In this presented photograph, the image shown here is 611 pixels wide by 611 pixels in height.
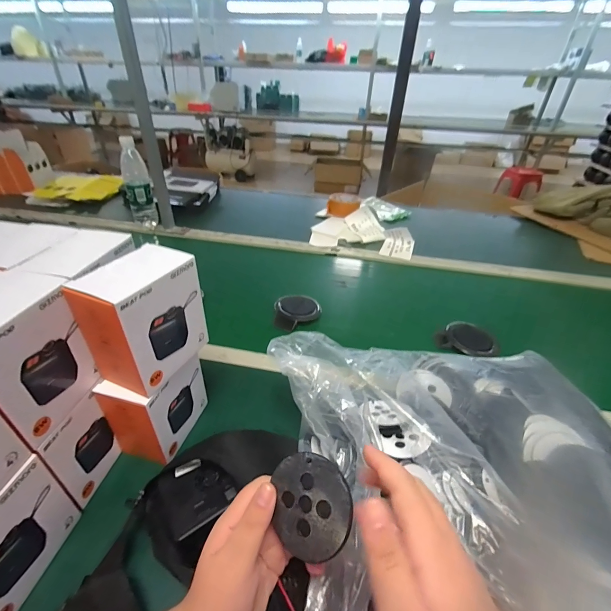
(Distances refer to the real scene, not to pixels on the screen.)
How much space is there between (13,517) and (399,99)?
2.775 meters

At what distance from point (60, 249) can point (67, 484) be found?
0.239 meters

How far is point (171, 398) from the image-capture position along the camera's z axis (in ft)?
1.146

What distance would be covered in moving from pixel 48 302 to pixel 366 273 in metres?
0.969

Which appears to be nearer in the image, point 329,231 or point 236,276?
point 329,231

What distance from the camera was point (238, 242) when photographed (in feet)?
2.929

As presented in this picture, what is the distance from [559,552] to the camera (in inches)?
10.15

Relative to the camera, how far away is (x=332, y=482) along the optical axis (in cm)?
20.9

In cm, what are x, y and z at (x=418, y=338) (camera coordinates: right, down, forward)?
(39.5, 11.5, 113.9)

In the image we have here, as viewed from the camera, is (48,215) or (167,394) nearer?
(167,394)

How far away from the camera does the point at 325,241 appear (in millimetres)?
901

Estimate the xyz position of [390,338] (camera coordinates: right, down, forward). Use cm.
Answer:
(30.4, 12.0, 116.7)

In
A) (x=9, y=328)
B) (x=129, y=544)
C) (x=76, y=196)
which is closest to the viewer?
(x=9, y=328)

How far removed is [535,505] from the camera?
0.956ft

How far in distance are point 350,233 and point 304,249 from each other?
15.5cm

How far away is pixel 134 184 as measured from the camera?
2.881 feet

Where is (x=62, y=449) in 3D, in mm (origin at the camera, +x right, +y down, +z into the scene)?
(-225, 133, 289)

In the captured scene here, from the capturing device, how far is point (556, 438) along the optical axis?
331mm

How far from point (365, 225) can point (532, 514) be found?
0.795 m

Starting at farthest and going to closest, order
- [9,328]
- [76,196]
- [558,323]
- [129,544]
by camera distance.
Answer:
[76,196] > [558,323] > [129,544] > [9,328]

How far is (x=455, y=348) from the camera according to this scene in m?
1.022

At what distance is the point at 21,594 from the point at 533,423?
0.503 metres
